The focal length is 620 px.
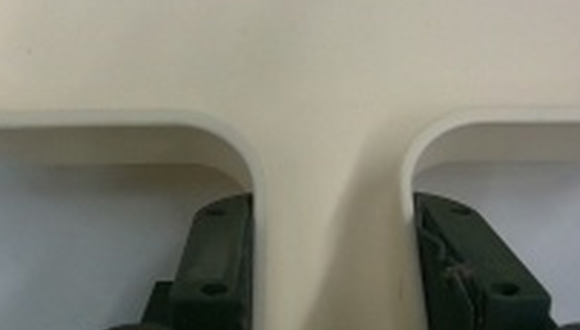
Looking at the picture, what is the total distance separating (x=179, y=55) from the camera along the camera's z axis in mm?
138

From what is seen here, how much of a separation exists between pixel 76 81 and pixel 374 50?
0.065 meters

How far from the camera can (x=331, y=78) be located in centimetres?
13.6

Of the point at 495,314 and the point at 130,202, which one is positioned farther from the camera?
the point at 130,202

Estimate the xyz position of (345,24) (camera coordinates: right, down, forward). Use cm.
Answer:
(1.2, -3.1, 14.4)

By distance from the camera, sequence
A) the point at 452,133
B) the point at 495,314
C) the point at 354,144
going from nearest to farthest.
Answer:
the point at 495,314, the point at 452,133, the point at 354,144

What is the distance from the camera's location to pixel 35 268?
0.135 m

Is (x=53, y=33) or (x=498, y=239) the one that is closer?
(x=498, y=239)

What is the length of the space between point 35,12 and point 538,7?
0.375ft

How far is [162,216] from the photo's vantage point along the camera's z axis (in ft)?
0.458

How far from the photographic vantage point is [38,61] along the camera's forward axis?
0.136m

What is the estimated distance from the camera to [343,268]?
0.351ft

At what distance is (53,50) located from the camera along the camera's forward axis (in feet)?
0.451

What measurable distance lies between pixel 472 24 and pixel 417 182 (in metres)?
0.039

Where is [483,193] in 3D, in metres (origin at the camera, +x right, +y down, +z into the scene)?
(0.044, 0.007, 0.142)

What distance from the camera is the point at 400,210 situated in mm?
100

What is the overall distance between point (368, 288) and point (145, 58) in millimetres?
71

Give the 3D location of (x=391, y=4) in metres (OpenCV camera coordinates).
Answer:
(0.023, -0.036, 0.147)

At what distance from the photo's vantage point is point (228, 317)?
0.073 m

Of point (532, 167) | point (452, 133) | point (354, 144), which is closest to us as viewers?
point (452, 133)

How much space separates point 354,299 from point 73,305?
66 mm

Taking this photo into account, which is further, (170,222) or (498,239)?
(170,222)

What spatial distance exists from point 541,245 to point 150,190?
0.293 feet
